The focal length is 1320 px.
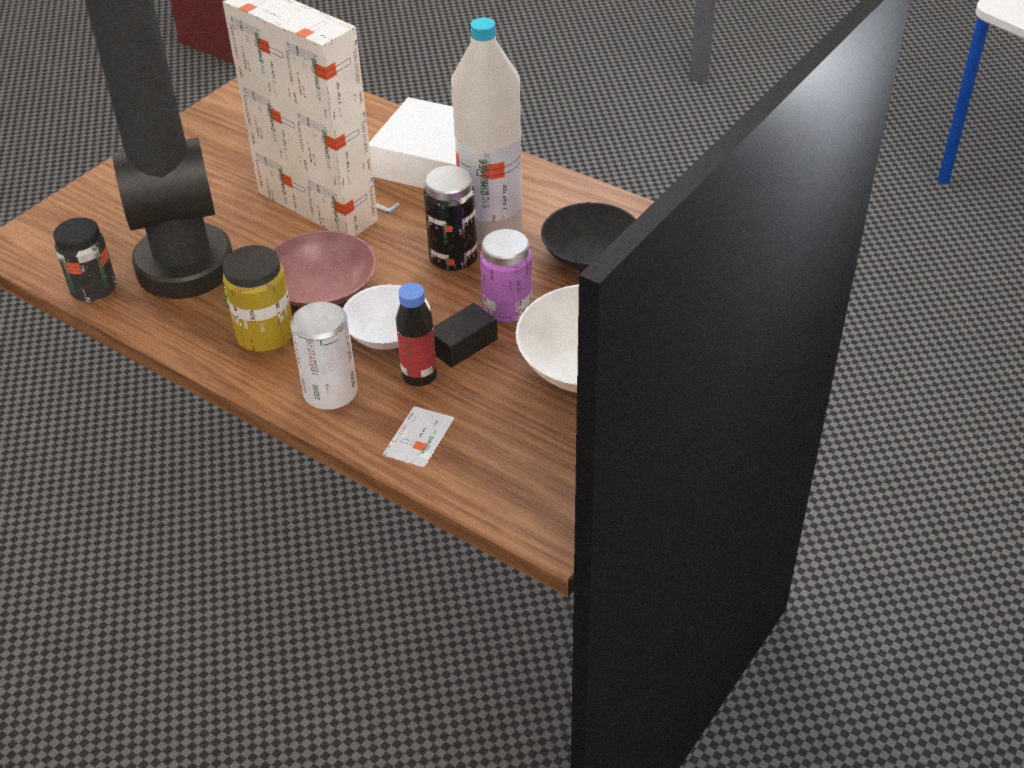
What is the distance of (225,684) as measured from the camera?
2.195 m

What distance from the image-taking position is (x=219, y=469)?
8.344 feet

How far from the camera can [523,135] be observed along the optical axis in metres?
3.344

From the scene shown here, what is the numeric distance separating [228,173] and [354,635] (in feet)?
2.683

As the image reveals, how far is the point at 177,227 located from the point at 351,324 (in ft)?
0.855

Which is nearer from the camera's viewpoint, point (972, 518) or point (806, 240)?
point (806, 240)

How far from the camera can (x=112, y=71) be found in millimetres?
1556

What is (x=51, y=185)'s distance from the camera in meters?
3.233

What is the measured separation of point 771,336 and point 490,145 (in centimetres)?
44.4

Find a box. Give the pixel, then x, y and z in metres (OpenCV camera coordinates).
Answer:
(304, 110), at (-0.271, -0.357, 1.719)

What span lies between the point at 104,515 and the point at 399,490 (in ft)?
3.823

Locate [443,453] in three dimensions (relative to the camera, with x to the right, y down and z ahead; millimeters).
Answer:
(-80, 81, 1535)

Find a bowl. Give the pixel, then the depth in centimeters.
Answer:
[583,231], 181.8 centimeters

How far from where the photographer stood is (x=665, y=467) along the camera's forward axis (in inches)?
55.55

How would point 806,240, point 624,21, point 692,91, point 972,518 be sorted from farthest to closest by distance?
point 624,21, point 692,91, point 972,518, point 806,240

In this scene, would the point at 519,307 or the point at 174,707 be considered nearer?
the point at 519,307

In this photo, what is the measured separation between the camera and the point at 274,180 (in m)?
1.865

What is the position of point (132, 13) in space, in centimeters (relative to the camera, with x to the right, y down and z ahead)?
(-43.5, -42.5, 151.3)

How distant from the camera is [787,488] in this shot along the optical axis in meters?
1.927
